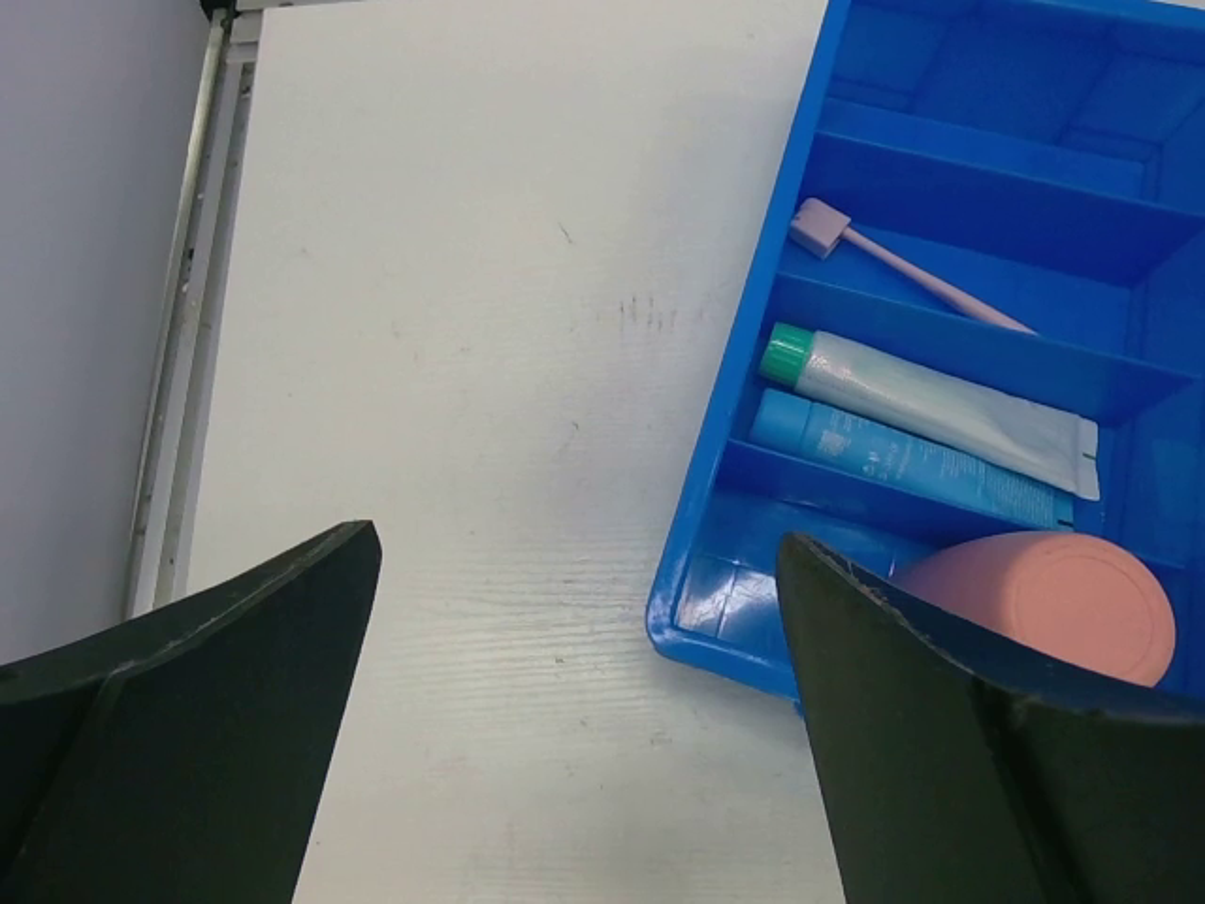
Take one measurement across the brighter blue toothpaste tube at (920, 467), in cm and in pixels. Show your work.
Actual size ~ 14.9 cm
Endpoints: (757, 413), (1071, 518)
Size in the image = sqrt((1071 - 757)**2 + (518 - 413)**2) = 331 px
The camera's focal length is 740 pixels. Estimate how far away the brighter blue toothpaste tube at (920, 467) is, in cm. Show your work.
Depth = focal length * actual size / size in the image = 740 * 14.9 / 331 = 33.3 cm
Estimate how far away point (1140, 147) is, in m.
0.387
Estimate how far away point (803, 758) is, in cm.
32.0
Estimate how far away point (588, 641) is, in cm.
34.1
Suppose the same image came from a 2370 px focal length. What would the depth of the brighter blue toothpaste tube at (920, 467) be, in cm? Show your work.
Depth = focal length * actual size / size in the image = 2370 * 14.9 / 331 = 106.7 cm
